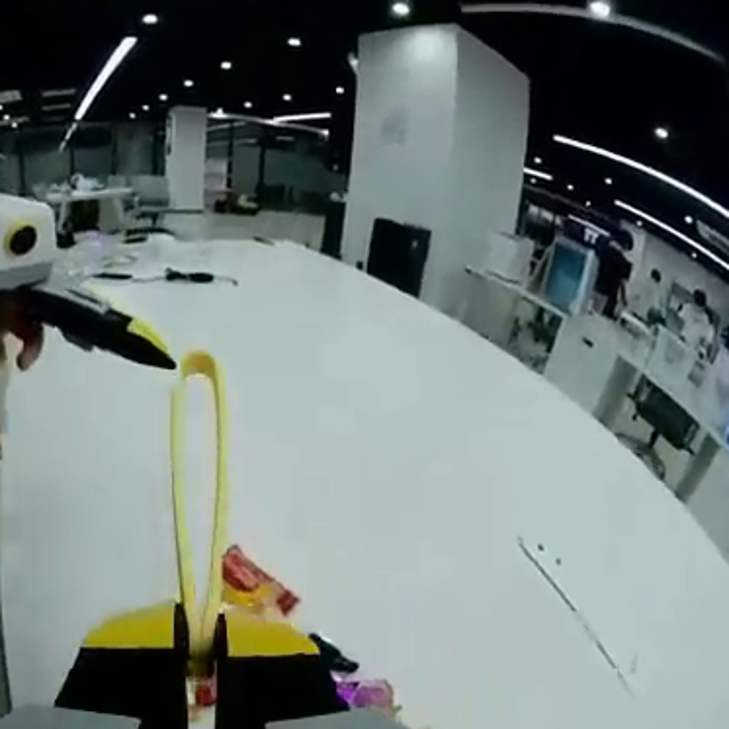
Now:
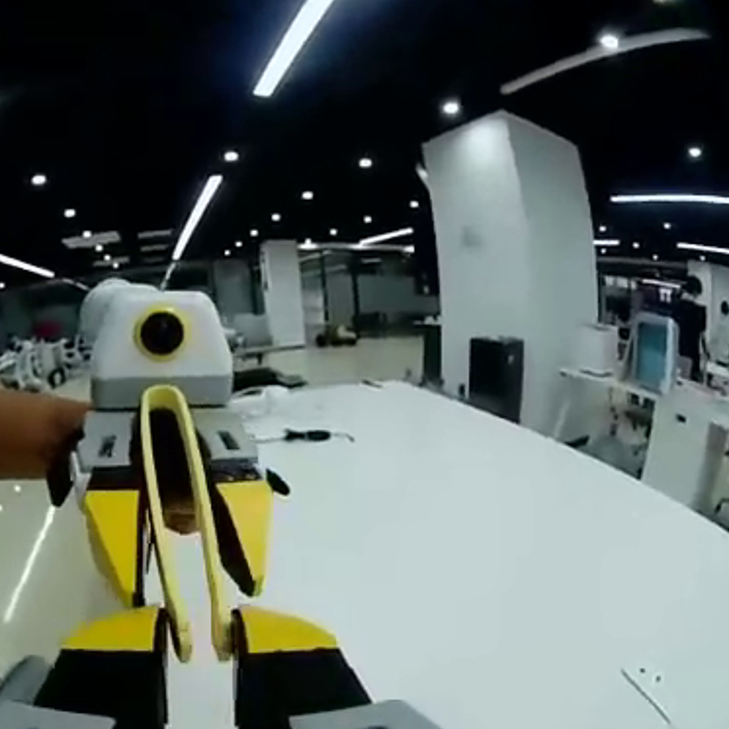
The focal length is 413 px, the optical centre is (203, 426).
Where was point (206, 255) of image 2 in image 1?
[110, 116]
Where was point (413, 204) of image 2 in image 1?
[338, 90]
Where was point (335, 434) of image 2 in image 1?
[218, 278]
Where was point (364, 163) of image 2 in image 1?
[293, 41]
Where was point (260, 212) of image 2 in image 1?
[173, 77]
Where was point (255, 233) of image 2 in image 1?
[164, 98]
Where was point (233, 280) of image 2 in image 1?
[136, 143]
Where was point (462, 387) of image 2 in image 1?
[360, 264]
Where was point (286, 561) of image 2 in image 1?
[154, 391]
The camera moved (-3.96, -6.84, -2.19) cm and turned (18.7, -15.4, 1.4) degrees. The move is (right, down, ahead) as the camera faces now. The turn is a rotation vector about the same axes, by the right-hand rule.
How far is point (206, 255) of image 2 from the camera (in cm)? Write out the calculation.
Same point in image 1: (110, 116)
Lens distortion: too large to triangulate
Estimated depth ≈ 580.9 cm
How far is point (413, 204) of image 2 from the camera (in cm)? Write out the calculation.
Same point in image 1: (338, 90)
Lens distortion: too large to triangulate
Estimated depth ≈ 426.9 cm
